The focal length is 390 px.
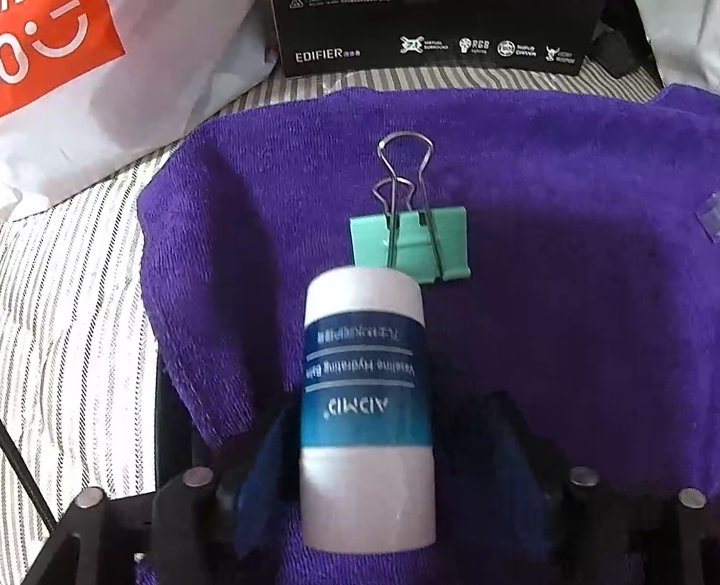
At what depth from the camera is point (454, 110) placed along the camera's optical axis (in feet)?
0.496

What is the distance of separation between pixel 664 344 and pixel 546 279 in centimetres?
6.0

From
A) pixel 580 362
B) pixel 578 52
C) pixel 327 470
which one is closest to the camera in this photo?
pixel 327 470

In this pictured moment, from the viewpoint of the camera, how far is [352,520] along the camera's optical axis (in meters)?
0.080

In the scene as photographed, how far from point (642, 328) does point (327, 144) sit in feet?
0.491

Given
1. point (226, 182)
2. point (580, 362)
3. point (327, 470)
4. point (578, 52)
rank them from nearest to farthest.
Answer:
point (327, 470) → point (580, 362) → point (226, 182) → point (578, 52)

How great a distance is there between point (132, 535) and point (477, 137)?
0.605 ft

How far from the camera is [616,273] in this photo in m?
0.140

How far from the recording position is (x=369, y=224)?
132mm

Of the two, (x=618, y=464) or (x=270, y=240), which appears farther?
(x=270, y=240)

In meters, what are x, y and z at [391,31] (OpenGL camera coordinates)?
(0.016, 0.156, -0.197)

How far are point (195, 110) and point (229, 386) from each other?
162 mm

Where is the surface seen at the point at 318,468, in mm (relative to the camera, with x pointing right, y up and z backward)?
(-10, -42, -87)

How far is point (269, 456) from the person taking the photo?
87mm

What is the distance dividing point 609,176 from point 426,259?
116 millimetres

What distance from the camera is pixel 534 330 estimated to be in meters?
0.132

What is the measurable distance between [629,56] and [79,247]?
1.331 ft

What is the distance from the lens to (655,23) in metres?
0.180

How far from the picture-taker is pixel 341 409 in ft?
0.298

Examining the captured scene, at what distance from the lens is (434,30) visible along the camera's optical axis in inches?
7.77

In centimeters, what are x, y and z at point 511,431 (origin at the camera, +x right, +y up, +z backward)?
(3.6, -3.3, -8.5)

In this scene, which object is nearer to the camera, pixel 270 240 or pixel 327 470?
pixel 327 470

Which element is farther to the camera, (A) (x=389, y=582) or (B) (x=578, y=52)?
(B) (x=578, y=52)
